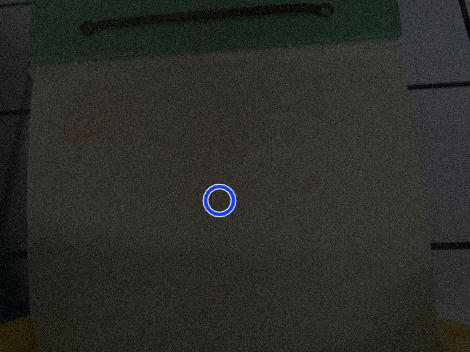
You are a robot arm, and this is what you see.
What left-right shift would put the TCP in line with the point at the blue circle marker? I'd say 2 millimetres to the left.
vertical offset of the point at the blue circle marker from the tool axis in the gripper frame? Move 36 millimetres up.
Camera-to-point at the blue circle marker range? 79 millimetres from the camera.
